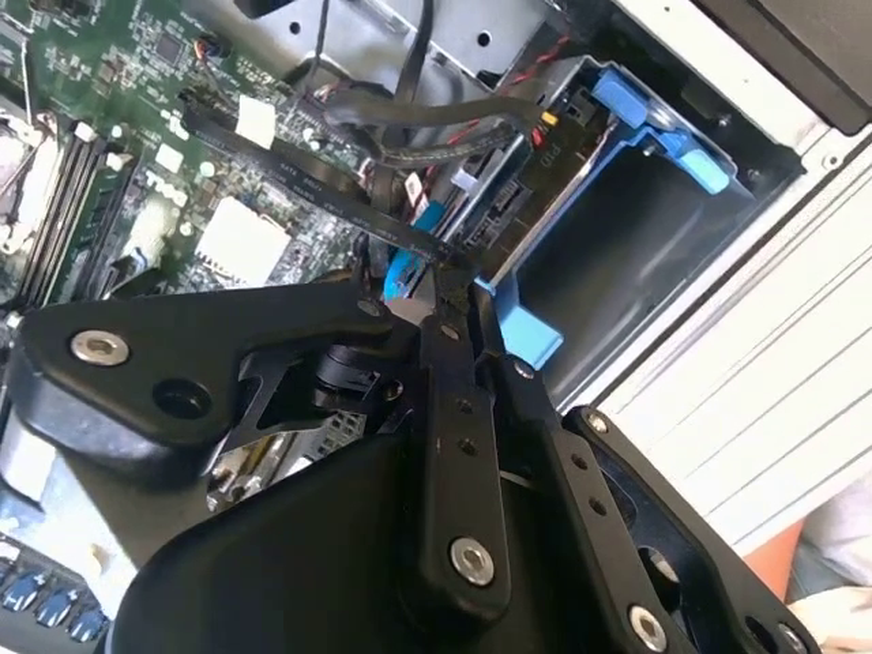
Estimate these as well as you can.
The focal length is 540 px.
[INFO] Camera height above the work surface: 32.1 centimeters
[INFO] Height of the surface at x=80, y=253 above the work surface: 2.6 centimeters
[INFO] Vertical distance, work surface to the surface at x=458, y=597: 28.0 centimeters
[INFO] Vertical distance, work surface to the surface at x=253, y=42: 0.0 centimeters
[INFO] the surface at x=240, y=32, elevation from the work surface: 0.0 centimeters
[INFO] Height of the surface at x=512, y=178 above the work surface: 14.4 centimeters
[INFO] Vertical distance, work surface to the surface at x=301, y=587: 28.0 centimeters
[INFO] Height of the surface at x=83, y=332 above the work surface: 26.0 centimeters
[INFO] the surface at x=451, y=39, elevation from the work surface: 9.3 centimeters
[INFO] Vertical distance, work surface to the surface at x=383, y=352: 22.6 centimeters
